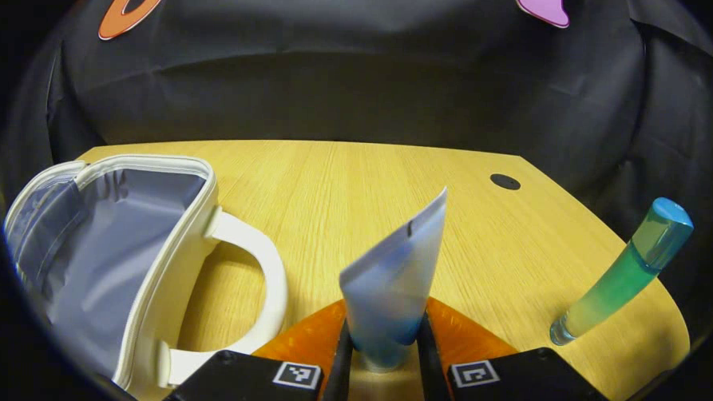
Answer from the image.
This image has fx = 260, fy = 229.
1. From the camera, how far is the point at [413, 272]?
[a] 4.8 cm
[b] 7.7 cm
b
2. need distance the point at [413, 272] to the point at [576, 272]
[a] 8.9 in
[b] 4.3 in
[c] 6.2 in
a
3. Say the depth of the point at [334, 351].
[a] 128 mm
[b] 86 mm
b
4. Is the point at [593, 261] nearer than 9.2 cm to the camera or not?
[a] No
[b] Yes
a
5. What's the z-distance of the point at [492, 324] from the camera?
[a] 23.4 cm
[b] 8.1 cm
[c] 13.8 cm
c
